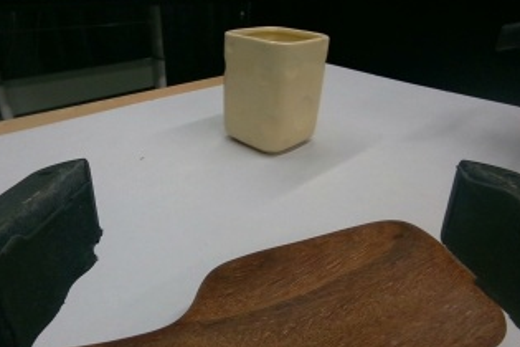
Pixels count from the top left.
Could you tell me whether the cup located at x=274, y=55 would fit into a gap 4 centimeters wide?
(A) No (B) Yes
(A) No
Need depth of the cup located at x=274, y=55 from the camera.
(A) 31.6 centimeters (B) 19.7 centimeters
(A) 31.6 centimeters
